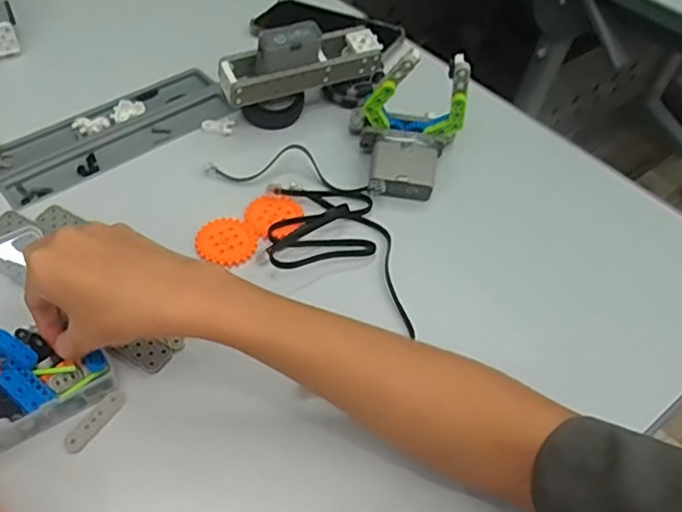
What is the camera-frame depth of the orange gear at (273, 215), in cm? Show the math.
Edges: (243, 215), (304, 215)
True size across the view ~ 5.2 cm
Size in pixels = 304 - 243 = 61 px
Focal length ~ 580 px
Depth = focal length * true size / size in pixels = 580 * 5.2 / 61 = 49.4 cm
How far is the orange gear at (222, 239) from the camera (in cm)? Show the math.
Edges: (194, 242), (258, 242)
True size across the view ~ 5.4 cm
Size in pixels = 258 - 194 = 64 px
Depth = focal length * true size / size in pixels = 580 * 5.4 / 64 = 48.9 cm
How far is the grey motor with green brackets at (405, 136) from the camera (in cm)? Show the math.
Edges: (461, 53), (393, 197)
True size across the view ~ 13.8 cm
Size in pixels = sqrt((461 - 393)**2 + (197 - 53)**2) = 159 px
Depth = focal length * true size / size in pixels = 580 * 13.8 / 159 = 50.3 cm
